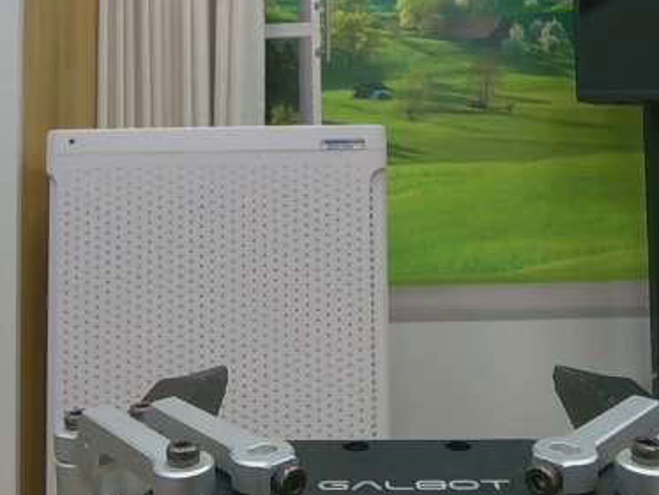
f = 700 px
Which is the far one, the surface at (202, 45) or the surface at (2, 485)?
surface at (202, 45)
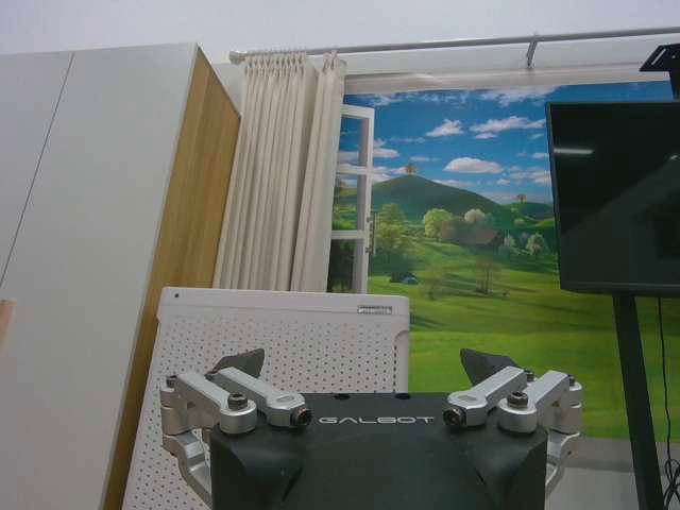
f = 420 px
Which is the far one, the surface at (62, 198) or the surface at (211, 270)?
surface at (211, 270)
